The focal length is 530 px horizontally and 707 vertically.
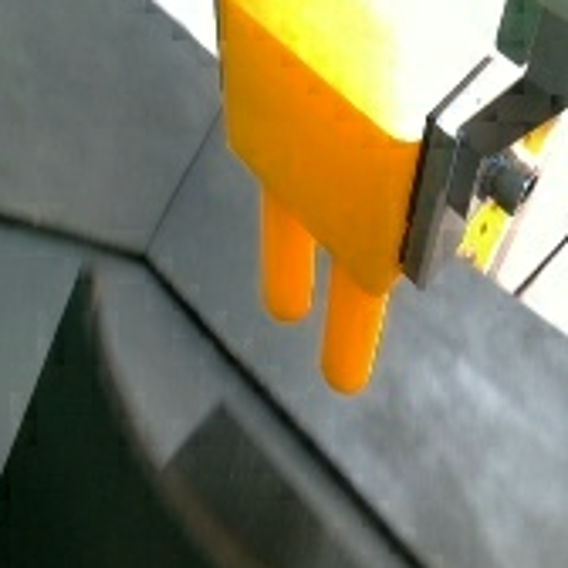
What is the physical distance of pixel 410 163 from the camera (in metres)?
0.11

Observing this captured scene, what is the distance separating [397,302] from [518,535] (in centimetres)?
15.9

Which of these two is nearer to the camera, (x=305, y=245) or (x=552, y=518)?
(x=305, y=245)

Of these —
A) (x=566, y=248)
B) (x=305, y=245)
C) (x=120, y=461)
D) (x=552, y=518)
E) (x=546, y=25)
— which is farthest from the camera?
(x=566, y=248)

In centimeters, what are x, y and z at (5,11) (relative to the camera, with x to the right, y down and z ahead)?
(-20.1, -14.8, 38.0)

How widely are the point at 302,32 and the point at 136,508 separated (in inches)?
3.97

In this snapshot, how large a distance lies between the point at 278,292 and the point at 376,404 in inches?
8.18

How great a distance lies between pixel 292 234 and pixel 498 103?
0.285 ft

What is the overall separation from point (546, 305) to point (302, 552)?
390mm

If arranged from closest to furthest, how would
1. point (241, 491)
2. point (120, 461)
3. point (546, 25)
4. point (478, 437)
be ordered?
point (546, 25) → point (120, 461) → point (241, 491) → point (478, 437)

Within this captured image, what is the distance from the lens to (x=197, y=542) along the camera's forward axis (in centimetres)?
13.1

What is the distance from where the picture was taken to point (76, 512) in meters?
0.15

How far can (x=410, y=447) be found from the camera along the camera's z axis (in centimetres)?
36.1

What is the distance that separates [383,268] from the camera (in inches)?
5.04

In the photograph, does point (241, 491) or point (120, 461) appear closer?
point (120, 461)

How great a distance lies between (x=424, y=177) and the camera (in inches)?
4.34

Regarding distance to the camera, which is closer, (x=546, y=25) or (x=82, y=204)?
(x=546, y=25)

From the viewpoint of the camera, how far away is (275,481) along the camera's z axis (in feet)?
0.77

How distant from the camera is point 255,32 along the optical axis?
0.418 feet

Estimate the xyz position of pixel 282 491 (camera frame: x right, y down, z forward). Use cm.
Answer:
(-0.1, 6.7, 23.2)

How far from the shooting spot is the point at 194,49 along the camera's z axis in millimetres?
569

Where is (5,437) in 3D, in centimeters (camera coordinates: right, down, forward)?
(-11.1, 4.6, 21.3)

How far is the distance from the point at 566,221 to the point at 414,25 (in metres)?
0.47
